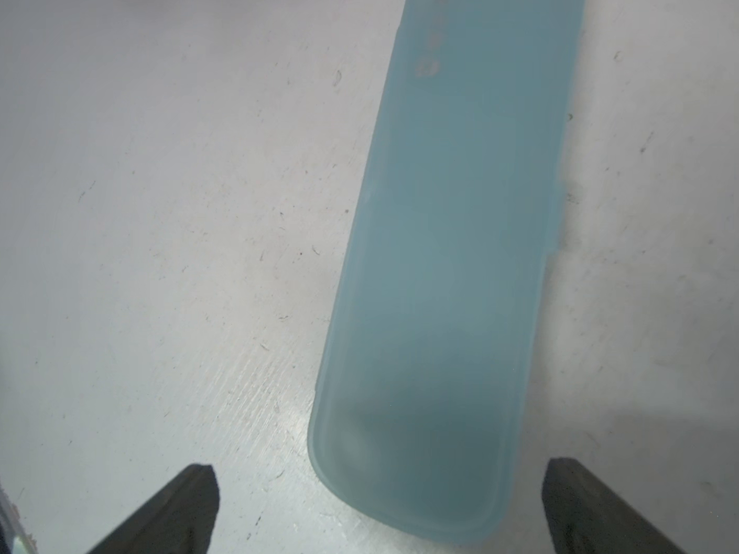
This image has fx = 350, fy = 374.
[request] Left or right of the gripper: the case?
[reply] Should be right.
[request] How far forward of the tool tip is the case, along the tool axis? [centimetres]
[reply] That'd be 6.9 cm.
